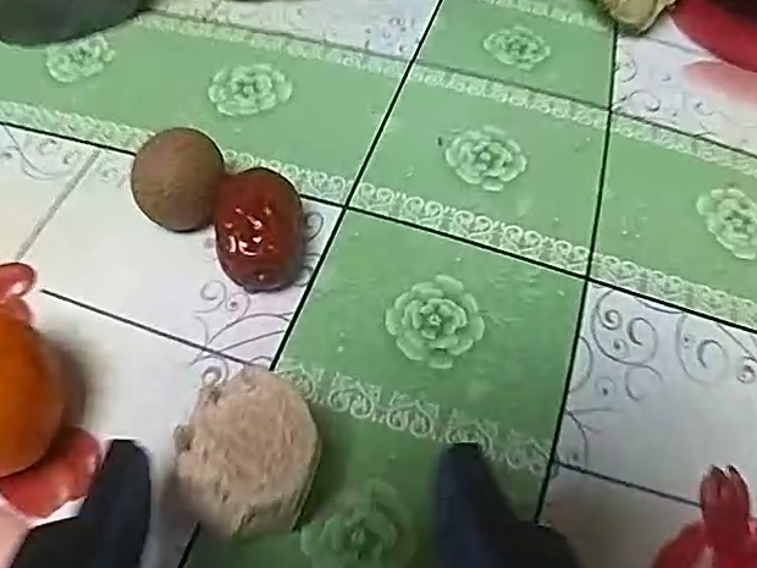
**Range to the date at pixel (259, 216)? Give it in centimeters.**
I'd say 15.6 centimeters.

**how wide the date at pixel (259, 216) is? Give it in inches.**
Probably around 0.7 inches.

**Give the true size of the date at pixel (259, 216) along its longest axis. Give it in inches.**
Around 1.1 inches, longest side.

